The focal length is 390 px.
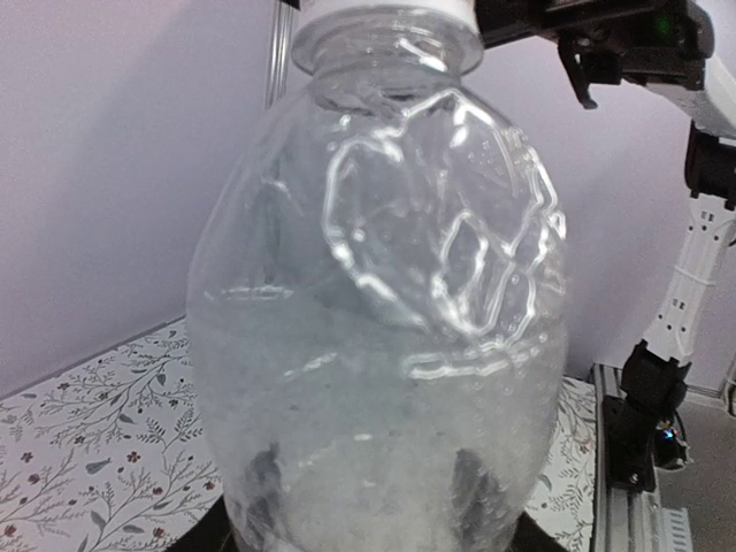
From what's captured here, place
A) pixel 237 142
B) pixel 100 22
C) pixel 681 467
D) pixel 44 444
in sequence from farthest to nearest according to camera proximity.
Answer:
pixel 237 142
pixel 100 22
pixel 681 467
pixel 44 444

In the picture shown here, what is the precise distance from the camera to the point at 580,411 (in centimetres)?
49.9

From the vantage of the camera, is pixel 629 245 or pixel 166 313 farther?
pixel 166 313

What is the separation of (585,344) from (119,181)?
845mm

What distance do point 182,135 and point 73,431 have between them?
1.663 feet

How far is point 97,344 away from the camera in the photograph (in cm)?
54.1

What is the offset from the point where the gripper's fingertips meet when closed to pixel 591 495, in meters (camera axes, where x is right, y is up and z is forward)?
(0.261, -0.206, 0.255)

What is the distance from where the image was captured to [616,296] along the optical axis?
58.6cm

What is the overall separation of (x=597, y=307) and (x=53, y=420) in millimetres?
851

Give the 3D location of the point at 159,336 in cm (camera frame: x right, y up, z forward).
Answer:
(-35.2, -11.2, 60.4)

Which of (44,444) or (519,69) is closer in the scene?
(44,444)

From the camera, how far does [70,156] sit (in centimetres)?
44.0

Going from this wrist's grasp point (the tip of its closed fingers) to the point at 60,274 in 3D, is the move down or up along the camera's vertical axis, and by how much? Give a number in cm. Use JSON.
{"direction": "up", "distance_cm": 4.7}

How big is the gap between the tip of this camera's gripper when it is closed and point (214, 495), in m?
0.333

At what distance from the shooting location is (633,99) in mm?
482

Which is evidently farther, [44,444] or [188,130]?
[188,130]

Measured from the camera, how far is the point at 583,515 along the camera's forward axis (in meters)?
0.321

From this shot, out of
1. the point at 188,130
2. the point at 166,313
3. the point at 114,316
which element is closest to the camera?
the point at 114,316

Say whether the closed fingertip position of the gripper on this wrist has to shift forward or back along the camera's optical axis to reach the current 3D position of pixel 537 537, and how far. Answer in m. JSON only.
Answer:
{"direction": "back", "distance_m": 0.039}

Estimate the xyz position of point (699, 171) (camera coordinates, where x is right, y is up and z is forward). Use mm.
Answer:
(371, 110, 314)

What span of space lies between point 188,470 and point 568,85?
747 mm

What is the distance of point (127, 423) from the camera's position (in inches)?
15.81

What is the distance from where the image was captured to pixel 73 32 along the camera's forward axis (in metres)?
0.376

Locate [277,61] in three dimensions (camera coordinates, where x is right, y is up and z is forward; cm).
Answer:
(-19.0, 45.8, 75.9)

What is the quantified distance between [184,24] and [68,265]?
1.453 feet

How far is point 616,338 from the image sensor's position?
607mm

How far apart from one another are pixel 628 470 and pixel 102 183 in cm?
83.3
